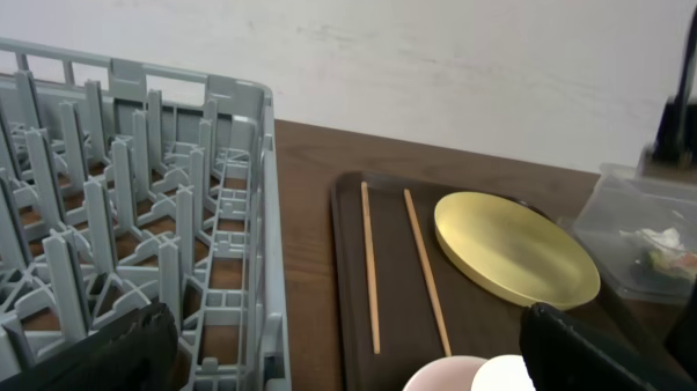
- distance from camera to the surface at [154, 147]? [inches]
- about 15.1 inches
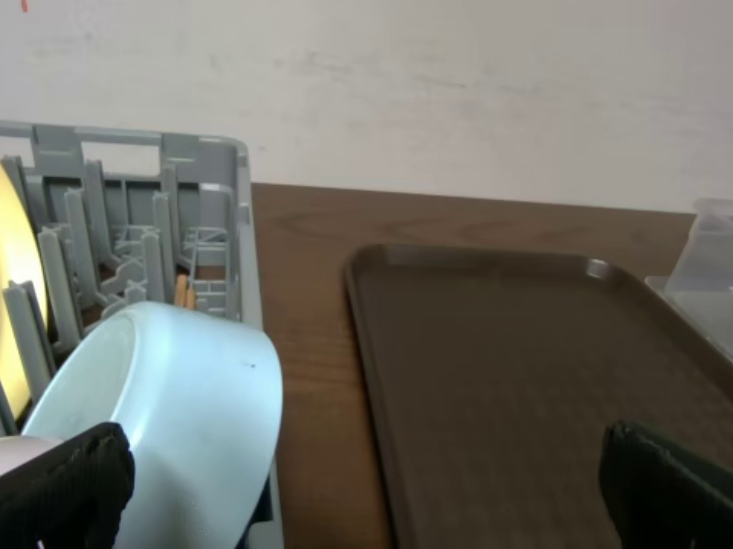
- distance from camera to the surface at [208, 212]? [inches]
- about 17.4 inches
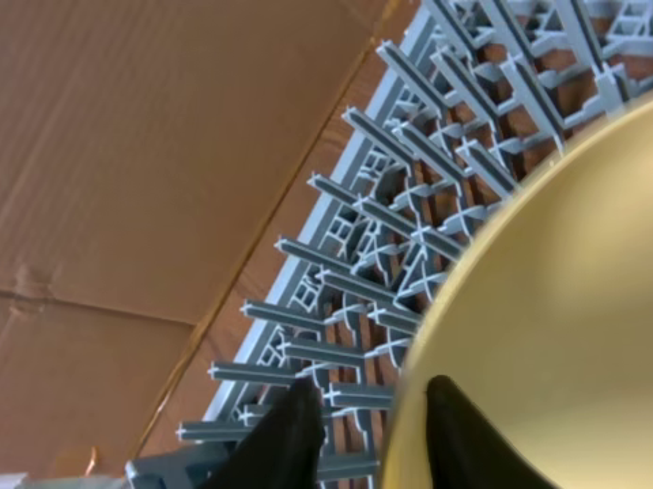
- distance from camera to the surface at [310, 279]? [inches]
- about 15.7 inches
